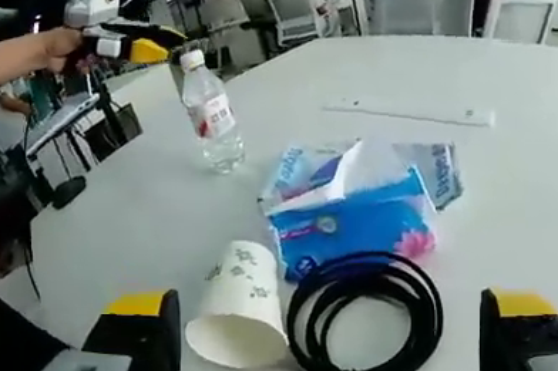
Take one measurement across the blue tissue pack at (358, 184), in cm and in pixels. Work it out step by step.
True size ≈ 9.0 cm
Edges: (350, 142), (371, 248)
Size in the image = √((371 − 350)² + (248 − 142)²) = 108 px
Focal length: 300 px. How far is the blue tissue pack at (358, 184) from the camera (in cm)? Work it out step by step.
Distance = focal length × true size / size in the image = 300 × 9.0 / 108 = 25.0 cm
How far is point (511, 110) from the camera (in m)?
0.427
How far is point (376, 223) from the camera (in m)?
0.243
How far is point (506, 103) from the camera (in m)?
0.450
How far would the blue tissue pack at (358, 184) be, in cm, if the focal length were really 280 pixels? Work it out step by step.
Distance = focal length × true size / size in the image = 280 × 9.0 / 108 = 23.3 cm
